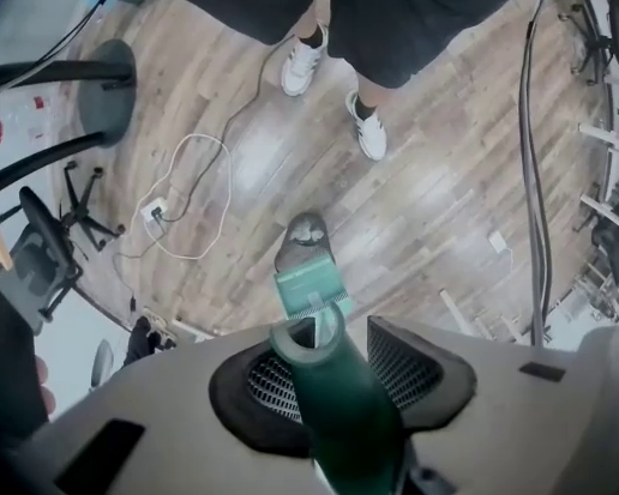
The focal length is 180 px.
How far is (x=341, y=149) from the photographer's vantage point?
0.677m

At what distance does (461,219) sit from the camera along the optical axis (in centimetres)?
83.8

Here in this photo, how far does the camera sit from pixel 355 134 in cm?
63.7

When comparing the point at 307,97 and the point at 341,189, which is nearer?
the point at 307,97

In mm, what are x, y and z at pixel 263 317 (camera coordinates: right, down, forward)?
(-369, 546, 1398)

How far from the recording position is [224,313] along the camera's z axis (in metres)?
1.398

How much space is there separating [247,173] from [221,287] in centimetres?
81.2

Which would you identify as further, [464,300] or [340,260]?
[464,300]

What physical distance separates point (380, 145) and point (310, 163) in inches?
12.06

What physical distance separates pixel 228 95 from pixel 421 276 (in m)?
1.496

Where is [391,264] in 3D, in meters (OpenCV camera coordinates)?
(0.507, 0.112, 1.049)

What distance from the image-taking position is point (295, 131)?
64.4cm

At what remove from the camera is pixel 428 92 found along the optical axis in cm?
48.9

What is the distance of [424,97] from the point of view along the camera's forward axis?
50.5 cm

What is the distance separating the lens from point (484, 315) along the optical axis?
5.298ft

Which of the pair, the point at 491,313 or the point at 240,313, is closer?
the point at 240,313

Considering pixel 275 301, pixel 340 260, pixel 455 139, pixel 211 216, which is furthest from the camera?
pixel 275 301

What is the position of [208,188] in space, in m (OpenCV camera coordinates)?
(-0.491, -0.269, 0.800)

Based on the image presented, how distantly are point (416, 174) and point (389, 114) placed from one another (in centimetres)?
30.9

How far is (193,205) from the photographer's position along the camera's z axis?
33.54 inches

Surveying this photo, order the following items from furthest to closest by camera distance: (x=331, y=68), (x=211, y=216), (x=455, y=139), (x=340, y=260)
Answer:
(x=340, y=260) > (x=211, y=216) > (x=455, y=139) > (x=331, y=68)

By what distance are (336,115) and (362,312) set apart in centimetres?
132.4

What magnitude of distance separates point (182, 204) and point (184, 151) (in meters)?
0.270
